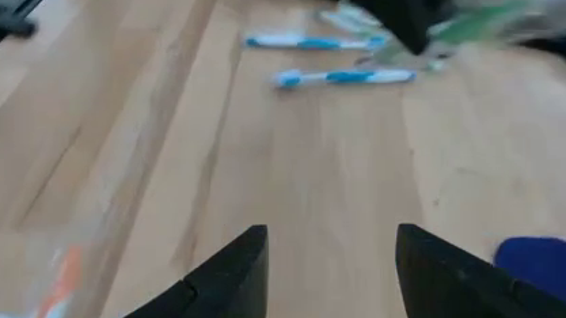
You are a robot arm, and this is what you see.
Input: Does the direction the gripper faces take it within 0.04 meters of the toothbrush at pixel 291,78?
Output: yes
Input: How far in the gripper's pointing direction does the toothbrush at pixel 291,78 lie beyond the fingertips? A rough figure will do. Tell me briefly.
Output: 0.38 meters along the approach axis.
